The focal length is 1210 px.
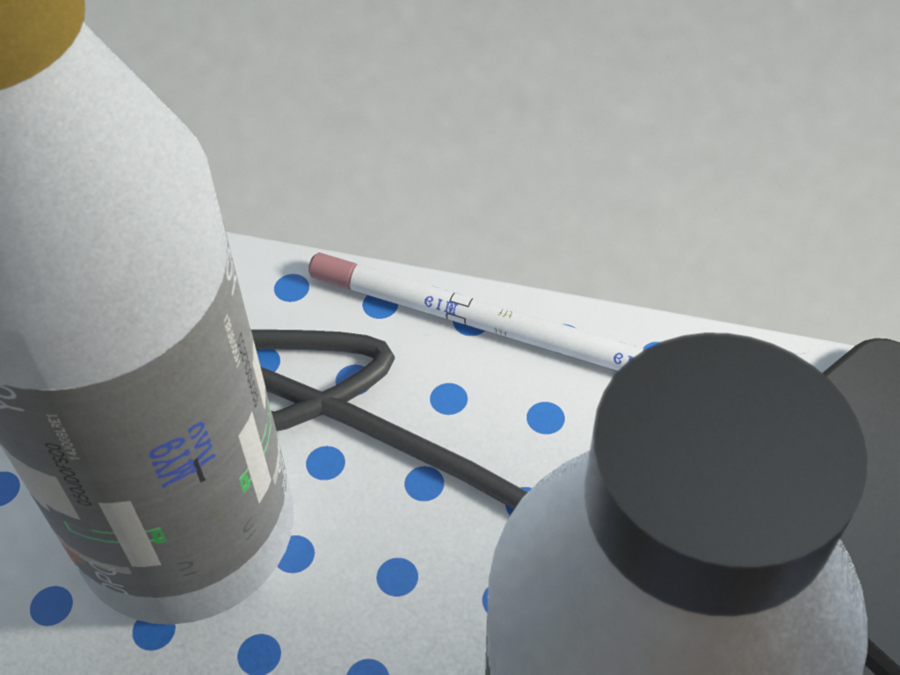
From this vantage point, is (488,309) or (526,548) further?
(488,309)

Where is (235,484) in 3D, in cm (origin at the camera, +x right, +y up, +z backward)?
(-4.3, -2.9, -24.0)

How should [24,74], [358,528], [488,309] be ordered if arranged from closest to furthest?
1. [24,74]
2. [358,528]
3. [488,309]

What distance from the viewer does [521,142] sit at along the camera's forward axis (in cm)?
144.6

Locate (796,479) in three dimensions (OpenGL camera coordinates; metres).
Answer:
(0.038, -0.015, -0.131)

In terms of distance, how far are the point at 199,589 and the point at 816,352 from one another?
165mm

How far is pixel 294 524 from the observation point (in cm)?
28.5

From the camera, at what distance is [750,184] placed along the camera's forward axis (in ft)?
4.600

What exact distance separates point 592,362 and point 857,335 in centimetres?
104.4

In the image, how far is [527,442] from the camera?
29.7cm

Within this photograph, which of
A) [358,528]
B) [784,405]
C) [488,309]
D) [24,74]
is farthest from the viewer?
[488,309]

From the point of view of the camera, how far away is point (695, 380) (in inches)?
5.46

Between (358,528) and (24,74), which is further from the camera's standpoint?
(358,528)

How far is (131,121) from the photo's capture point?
0.582ft

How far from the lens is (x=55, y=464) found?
0.213 metres

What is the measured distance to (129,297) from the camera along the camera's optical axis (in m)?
0.183

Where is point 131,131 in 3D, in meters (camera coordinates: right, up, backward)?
(-0.047, 0.030, -0.177)

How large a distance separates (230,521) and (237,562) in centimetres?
1.7

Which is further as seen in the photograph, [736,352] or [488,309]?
[488,309]

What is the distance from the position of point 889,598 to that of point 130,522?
0.529 feet

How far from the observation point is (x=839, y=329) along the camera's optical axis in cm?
128.0

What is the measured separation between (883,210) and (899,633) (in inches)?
47.38

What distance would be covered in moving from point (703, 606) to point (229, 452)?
12.0cm
